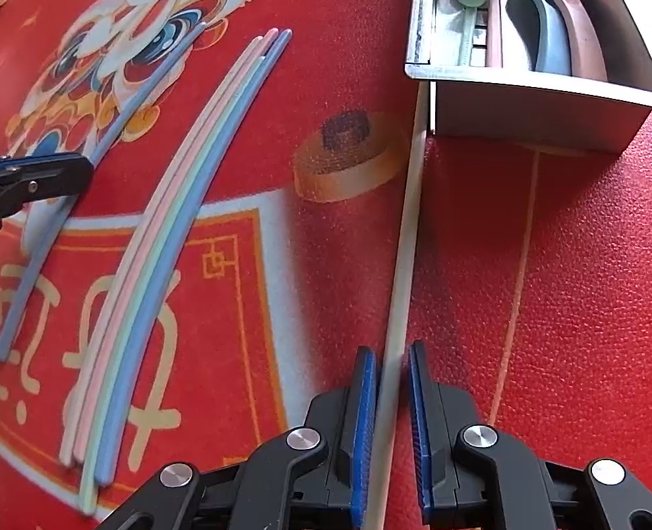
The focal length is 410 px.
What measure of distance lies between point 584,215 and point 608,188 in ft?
0.058

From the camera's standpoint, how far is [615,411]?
0.102 metres

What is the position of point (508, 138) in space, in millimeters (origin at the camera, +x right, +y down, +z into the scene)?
(69, -49, 140)

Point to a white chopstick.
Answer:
(401, 249)

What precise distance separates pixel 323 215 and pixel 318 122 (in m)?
0.045

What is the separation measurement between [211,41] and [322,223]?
0.470ft

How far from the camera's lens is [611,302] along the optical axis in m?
0.114

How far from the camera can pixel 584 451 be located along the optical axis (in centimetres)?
10.1

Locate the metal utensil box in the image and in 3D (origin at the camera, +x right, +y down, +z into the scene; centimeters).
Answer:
(528, 111), at (6.8, -5.4, 12.0)

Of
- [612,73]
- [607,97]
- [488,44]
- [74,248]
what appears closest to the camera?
[607,97]

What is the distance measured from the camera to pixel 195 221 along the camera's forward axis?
0.163 m

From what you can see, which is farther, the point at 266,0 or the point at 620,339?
the point at 266,0

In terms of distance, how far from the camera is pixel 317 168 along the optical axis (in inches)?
6.18

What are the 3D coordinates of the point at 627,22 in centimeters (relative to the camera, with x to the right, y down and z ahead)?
(11.7, -10.1, 10.9)

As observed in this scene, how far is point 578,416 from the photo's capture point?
106 mm

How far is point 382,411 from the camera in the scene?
11.7 centimetres

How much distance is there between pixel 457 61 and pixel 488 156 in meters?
0.052

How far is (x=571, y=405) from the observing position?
4.23 inches

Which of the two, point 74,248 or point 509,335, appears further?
point 74,248
